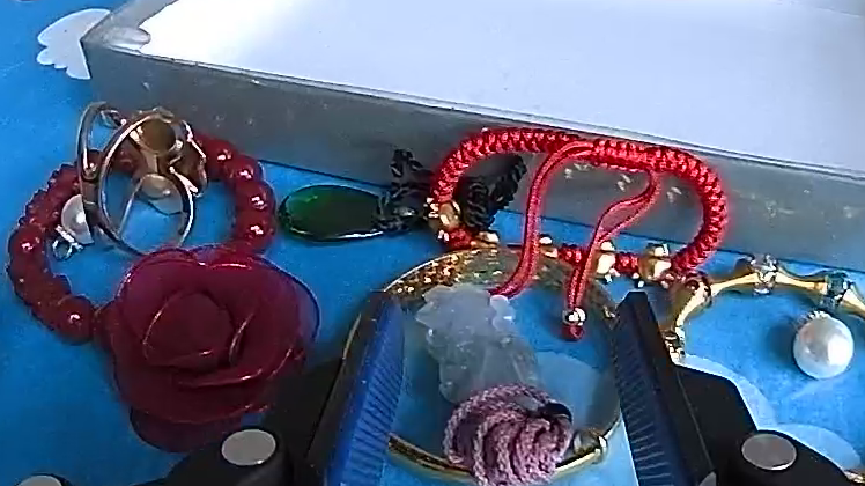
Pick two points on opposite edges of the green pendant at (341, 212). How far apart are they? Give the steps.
Actual size: about 2.7 cm
Endpoints: (278, 212), (381, 212)
Size in pixels = 381 - 278 = 103 px
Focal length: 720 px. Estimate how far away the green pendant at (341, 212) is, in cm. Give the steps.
Distance = focal length * actual size / size in pixels = 720 * 2.7 / 103 = 18.9 cm
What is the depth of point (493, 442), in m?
0.116
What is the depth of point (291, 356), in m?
0.135
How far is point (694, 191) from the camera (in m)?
0.160
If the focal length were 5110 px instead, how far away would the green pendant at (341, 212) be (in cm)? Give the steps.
Distance = focal length * actual size / size in pixels = 5110 * 2.7 / 103 = 134.0 cm
